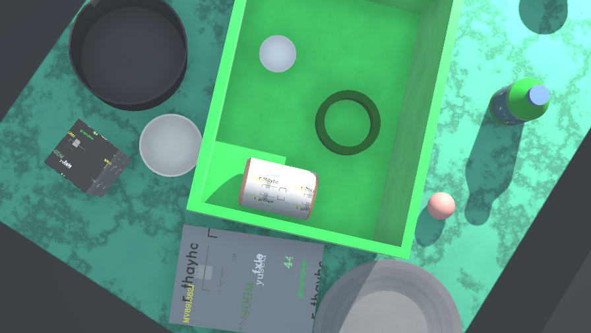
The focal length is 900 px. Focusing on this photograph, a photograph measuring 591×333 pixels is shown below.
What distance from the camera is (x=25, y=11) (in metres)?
2.185

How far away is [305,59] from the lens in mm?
1409

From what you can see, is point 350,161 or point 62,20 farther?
point 62,20

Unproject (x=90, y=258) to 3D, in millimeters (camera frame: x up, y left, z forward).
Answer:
(-140, 311, 1362)

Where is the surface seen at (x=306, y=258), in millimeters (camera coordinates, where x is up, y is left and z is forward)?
(-140, -17, 1371)

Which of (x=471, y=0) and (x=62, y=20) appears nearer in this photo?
(x=471, y=0)

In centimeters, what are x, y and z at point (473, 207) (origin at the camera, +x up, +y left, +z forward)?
(-6.4, -28.3, 142.3)

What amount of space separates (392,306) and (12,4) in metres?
1.302

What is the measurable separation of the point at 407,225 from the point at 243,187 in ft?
0.868

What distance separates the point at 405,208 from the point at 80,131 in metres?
0.446

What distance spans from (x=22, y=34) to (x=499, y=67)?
124.9 centimetres

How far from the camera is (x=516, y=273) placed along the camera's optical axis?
2.259 metres

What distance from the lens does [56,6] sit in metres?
2.193

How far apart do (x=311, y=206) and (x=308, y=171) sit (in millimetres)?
57

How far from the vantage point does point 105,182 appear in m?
1.285

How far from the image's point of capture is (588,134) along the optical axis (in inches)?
90.57

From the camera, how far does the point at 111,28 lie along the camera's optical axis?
1.383 metres

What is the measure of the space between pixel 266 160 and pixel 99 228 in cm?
27.6

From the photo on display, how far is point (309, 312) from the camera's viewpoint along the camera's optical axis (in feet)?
4.482

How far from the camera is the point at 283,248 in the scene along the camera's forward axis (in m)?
1.369

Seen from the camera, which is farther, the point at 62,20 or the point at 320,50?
the point at 62,20
